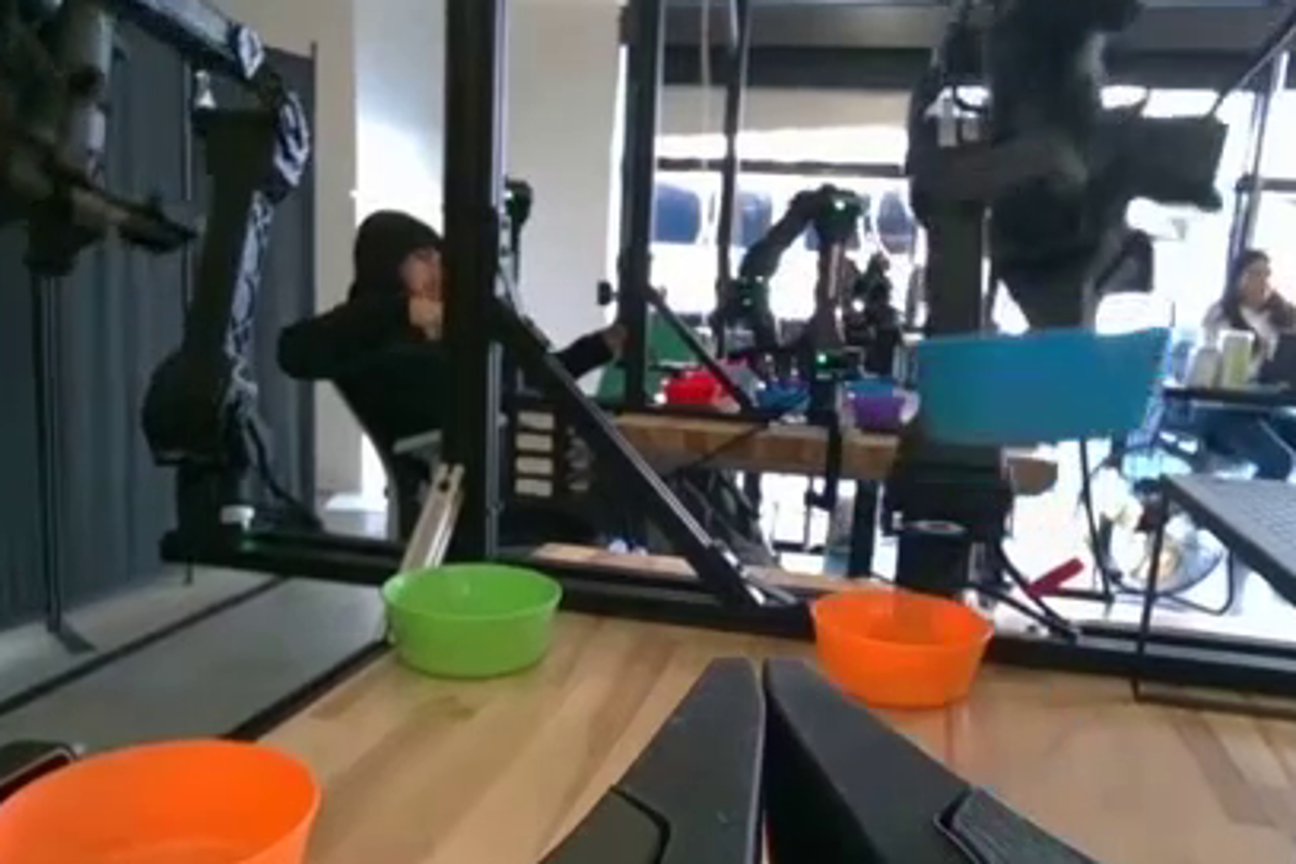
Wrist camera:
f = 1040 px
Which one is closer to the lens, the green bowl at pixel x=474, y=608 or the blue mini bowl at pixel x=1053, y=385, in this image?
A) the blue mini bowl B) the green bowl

A

